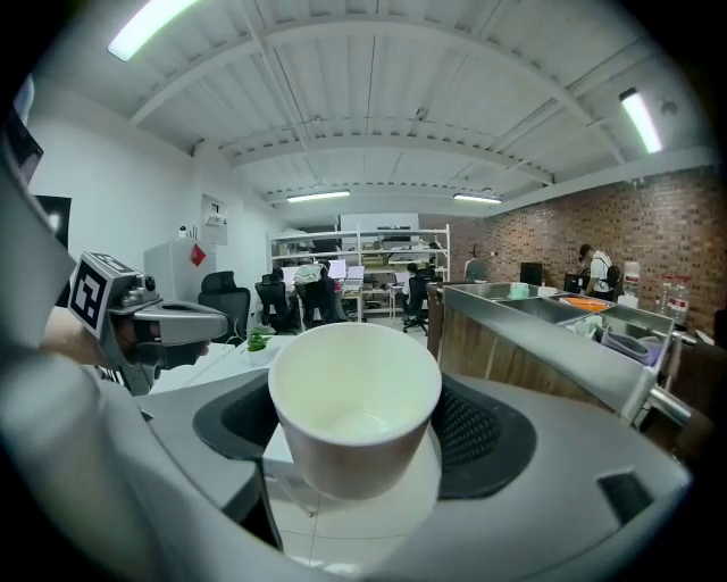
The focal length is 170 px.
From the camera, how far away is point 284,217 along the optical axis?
151.53 inches

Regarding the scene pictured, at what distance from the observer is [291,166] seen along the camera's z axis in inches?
93.41

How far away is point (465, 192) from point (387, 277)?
9.086 ft

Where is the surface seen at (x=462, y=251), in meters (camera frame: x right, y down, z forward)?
(3.519, -1.268, 5.161)

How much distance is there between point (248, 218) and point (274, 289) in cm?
147.2

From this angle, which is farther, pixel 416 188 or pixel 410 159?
pixel 416 188

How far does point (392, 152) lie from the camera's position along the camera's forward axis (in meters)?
2.165

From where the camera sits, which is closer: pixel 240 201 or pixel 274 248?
pixel 240 201

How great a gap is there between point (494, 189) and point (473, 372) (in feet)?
14.542

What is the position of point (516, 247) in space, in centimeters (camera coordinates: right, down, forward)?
(362.9, -97.1, 304.9)

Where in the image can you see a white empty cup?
[354,401]

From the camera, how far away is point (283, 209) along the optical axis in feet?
12.360

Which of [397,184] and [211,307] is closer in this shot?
[211,307]

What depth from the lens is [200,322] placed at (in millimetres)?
139

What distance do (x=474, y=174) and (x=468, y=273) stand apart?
279.3 centimetres

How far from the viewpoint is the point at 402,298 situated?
294.4 cm

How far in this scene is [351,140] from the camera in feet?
5.810

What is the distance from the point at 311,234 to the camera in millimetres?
3313
